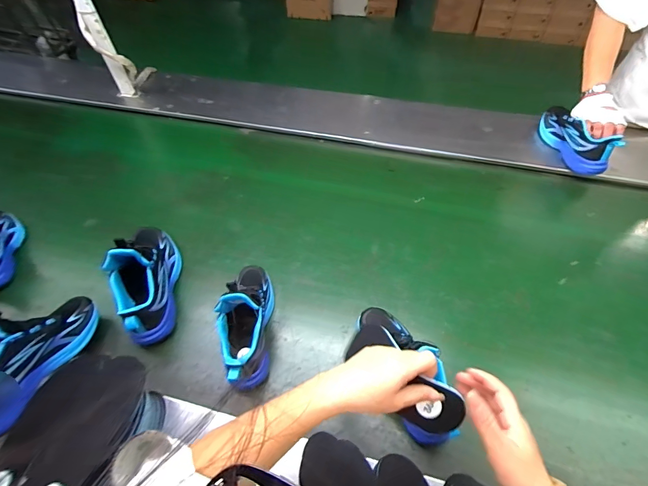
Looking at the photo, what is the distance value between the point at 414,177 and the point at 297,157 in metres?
0.344

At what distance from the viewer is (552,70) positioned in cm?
235.0

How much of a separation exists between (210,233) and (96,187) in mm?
467

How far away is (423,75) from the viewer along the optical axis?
2.315 metres

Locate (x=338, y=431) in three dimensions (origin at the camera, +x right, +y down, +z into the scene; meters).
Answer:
(0.024, 0.321, 0.620)

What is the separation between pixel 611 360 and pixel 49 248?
117.1 cm

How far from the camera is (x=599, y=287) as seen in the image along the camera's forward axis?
778mm

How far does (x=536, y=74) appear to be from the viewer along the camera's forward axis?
2326mm

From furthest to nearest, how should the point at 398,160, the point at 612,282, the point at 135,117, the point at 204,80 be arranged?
the point at 204,80, the point at 135,117, the point at 398,160, the point at 612,282

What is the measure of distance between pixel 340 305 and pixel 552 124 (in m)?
0.796

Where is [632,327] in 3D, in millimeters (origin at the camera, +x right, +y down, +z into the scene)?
(614, 169, 722)

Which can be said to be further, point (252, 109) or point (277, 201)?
point (252, 109)

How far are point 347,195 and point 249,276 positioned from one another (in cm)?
35.5

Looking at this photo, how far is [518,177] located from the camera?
90.5cm

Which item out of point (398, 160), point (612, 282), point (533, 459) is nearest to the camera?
point (533, 459)

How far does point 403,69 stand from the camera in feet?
7.761

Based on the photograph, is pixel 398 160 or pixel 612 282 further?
pixel 398 160

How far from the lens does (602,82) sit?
36.30 inches

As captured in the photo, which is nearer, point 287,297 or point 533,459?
point 533,459

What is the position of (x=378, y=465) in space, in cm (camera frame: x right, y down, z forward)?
(8.2, 33.2, 54.2)

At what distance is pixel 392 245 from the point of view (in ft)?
2.812

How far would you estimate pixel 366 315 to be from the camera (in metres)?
0.691

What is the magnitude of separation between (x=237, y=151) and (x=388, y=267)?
23.77 inches
